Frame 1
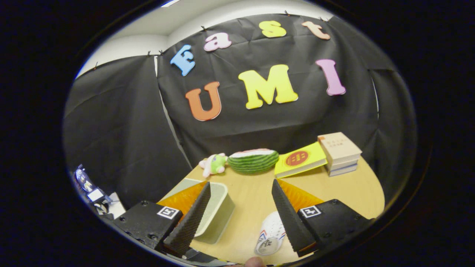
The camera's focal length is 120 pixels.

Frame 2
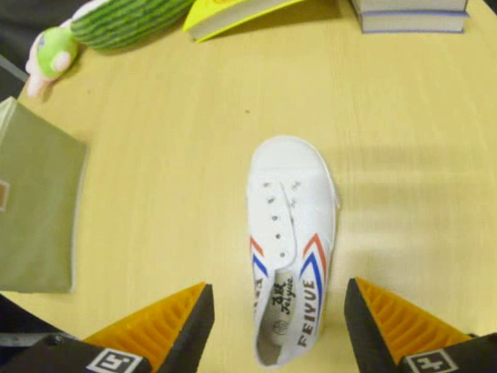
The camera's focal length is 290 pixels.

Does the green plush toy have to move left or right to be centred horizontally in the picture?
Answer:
Right.
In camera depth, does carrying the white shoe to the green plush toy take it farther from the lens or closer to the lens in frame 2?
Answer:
Farther.
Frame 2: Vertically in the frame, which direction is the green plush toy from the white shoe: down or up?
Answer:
Up.
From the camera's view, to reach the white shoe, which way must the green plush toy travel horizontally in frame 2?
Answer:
Right.
